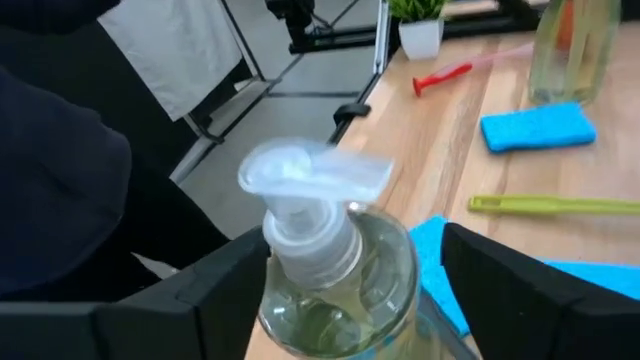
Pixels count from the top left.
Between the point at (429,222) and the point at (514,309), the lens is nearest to the point at (514,309).
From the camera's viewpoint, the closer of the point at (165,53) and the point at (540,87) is the point at (540,87).
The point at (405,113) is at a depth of 19.4in.
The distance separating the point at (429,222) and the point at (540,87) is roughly 9.5in.
